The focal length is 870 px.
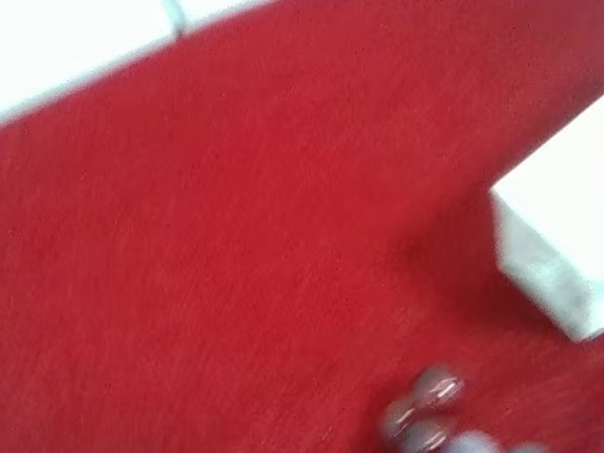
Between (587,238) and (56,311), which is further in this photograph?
(56,311)

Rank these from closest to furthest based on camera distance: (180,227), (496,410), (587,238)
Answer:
(587,238), (496,410), (180,227)

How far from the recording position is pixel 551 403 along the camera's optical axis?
297 millimetres

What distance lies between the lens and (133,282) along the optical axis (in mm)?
352

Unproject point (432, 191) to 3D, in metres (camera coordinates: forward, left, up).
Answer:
(0.339, -0.050, 0.013)

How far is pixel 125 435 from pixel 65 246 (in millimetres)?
88

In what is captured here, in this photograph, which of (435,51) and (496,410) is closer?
(496,410)

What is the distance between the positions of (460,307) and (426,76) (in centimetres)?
10.0

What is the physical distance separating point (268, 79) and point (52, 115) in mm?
103

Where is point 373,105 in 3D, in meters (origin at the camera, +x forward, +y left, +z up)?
(0.362, -0.029, 0.050)

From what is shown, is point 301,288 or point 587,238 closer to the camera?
point 587,238

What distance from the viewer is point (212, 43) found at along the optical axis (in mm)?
397

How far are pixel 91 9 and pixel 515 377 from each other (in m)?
0.233

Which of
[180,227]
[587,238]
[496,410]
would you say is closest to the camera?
[587,238]

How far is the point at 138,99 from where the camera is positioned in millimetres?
392

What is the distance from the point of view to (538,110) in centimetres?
34.5

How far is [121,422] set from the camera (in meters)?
0.328

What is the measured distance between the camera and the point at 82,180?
37.9 centimetres

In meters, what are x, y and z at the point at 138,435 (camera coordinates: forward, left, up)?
(0.325, 0.061, -0.077)

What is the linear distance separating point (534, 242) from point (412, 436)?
3.07 inches

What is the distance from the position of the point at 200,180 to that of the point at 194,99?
0.042 m

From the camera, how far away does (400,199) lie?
34.1 centimetres

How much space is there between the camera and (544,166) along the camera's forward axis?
262 millimetres
